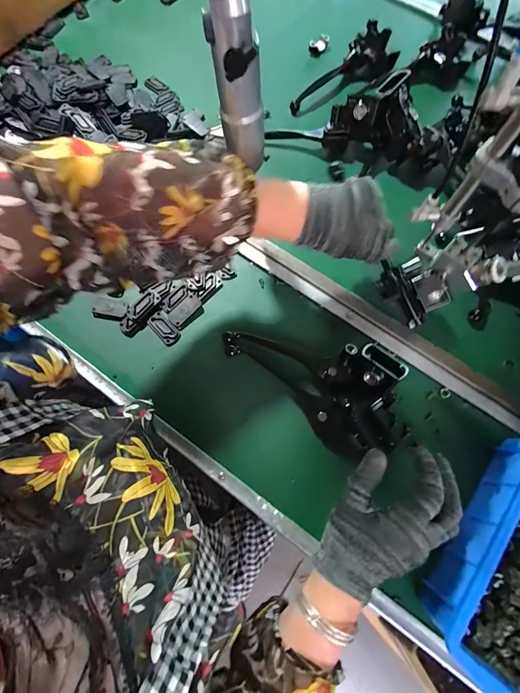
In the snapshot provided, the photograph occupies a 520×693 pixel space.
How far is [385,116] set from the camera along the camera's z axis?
438 mm

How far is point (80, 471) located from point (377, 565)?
24.6cm

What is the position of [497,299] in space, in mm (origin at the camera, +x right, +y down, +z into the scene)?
(345, -67, 432)

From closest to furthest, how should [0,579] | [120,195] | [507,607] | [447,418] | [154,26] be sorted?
[0,579] < [120,195] < [507,607] < [447,418] < [154,26]

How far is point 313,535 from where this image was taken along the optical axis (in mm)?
340

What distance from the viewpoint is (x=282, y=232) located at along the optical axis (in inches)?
12.53

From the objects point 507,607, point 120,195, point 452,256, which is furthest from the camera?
point 507,607

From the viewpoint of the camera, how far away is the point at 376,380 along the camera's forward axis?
332 mm

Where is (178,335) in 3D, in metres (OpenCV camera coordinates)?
(-0.110, -0.015, 0.402)

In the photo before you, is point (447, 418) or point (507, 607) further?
point (447, 418)

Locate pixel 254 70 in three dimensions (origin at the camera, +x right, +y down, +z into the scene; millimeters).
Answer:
(-4, -221, 239)

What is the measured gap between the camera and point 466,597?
275 mm

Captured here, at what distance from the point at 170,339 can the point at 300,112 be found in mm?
451

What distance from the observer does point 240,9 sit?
0.676 feet

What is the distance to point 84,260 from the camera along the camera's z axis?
0.723ft

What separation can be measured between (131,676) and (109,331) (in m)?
0.34

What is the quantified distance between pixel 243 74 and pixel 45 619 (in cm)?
38.6

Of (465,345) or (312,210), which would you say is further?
(465,345)

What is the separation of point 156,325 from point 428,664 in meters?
0.98

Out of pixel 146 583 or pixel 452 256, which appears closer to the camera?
pixel 146 583

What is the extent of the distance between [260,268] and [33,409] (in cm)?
31.7

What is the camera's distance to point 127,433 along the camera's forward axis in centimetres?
23.0

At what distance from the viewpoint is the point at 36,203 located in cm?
18.5
